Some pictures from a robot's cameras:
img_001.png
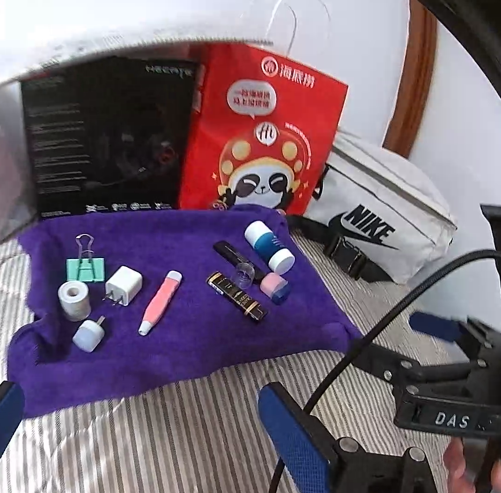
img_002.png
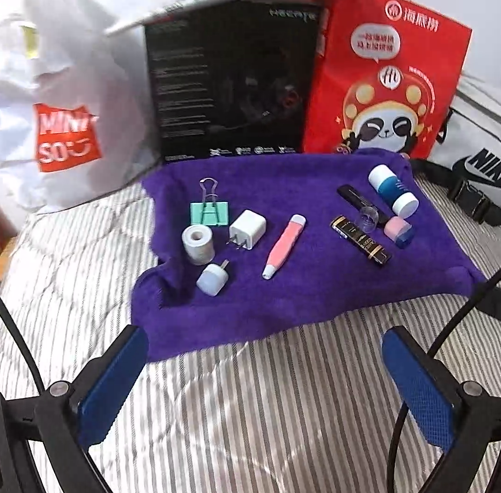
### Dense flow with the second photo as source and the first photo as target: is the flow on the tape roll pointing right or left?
Left.

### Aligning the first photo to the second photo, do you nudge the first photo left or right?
Right.

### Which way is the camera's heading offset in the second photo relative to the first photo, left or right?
Left.

